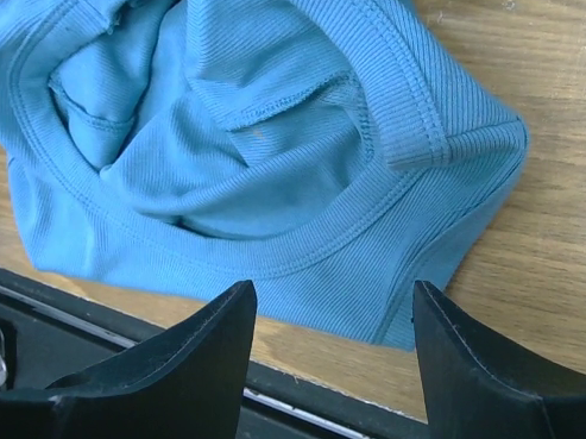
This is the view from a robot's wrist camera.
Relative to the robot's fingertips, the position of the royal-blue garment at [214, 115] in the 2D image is higher.
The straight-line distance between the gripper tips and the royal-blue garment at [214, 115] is 0.107 m.
